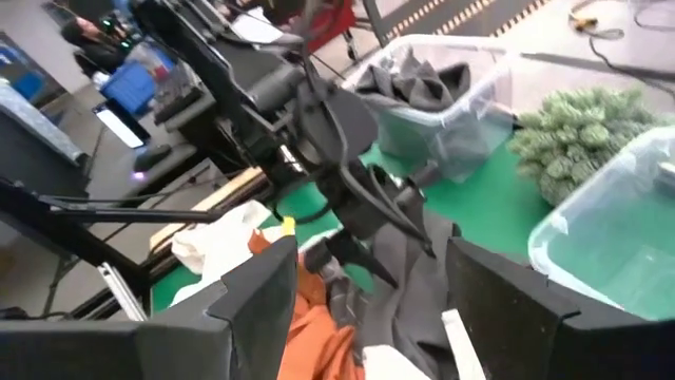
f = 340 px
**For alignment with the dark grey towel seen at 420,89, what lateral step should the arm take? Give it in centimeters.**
right by 10.0

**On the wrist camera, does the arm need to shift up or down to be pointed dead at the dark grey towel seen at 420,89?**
up

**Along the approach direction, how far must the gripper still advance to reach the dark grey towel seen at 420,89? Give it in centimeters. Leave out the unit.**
40.7

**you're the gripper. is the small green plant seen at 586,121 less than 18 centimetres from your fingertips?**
no

